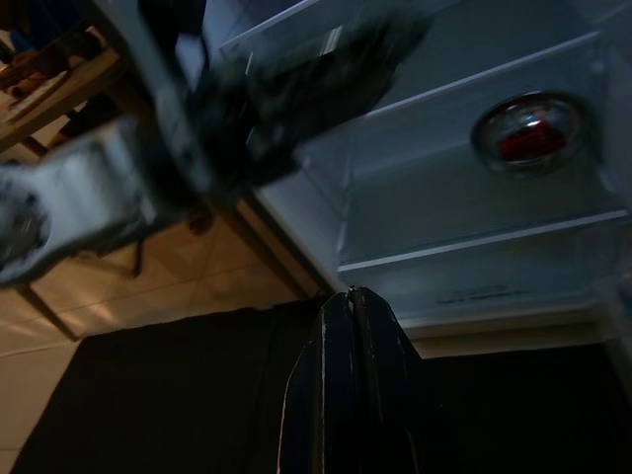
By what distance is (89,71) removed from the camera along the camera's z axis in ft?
2.569

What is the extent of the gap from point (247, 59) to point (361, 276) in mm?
527

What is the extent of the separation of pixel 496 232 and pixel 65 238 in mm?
511

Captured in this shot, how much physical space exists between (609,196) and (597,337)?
23.5 centimetres

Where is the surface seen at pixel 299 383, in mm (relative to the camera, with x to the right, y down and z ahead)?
(-3, 30, 75)

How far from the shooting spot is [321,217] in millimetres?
638

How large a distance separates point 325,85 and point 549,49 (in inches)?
16.72

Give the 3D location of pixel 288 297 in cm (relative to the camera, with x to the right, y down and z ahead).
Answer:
(-6.6, 17.0, 98.1)

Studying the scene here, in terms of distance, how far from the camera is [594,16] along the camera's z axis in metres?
0.417

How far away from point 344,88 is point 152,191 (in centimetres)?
10.4

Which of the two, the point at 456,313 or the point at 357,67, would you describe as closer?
the point at 357,67

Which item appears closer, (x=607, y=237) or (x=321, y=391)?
(x=321, y=391)

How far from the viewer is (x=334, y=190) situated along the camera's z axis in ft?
2.257

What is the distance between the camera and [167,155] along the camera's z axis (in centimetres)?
18.9

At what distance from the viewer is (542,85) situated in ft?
1.737

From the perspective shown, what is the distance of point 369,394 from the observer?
6.8cm

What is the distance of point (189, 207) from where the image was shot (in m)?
0.210

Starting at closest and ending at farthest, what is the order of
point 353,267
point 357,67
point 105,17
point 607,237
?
point 357,67
point 105,17
point 607,237
point 353,267

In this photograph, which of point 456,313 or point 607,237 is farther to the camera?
point 456,313

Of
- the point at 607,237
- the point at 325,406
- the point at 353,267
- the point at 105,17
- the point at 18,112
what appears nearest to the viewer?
the point at 325,406

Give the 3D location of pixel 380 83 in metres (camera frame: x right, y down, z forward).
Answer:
(0.028, -0.064, 0.172)

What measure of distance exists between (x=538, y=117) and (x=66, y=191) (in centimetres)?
57.2

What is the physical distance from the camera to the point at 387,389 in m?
0.070
